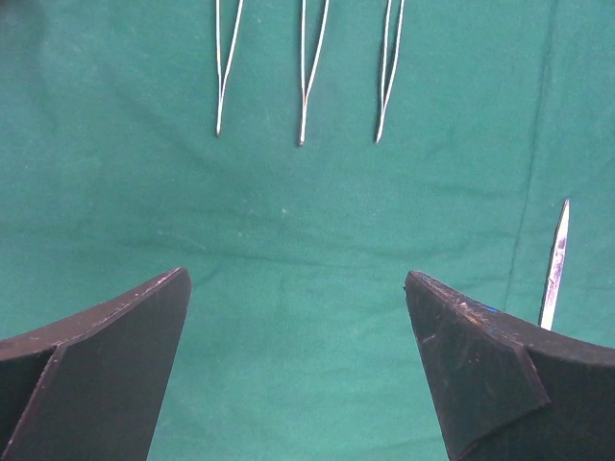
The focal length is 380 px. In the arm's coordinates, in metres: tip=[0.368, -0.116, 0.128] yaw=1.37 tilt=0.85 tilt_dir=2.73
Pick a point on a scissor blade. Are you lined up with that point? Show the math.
Scissor blade: at (558, 254)
Going straight down, the gripper lands at: (263, 253)
Error right in the picture ≈ 0.233 m
Error up in the picture ≈ -0.005 m
Picture right, in the arm's axes = (cos(yaw), sin(yaw)) = (cos(1.37), sin(1.37)) = (0.199, 0.980)
Picture up, in the arm's axes = (-sin(yaw), cos(yaw)) = (-0.980, 0.199)
Move = error right × picture right + error up × picture up = 0.233 × (0.199, 0.980) + (-0.005) × (-0.980, 0.199) = (0.051, 0.227) m
Target = tip + move = (0.368, -0.116) + (0.051, 0.227) = (0.419, 0.111) m
Length of the move = √(0.051² + 0.227²) = 0.233 m
Lined up (within 0.02 m)? 0.233 ≥ 0.02, so no
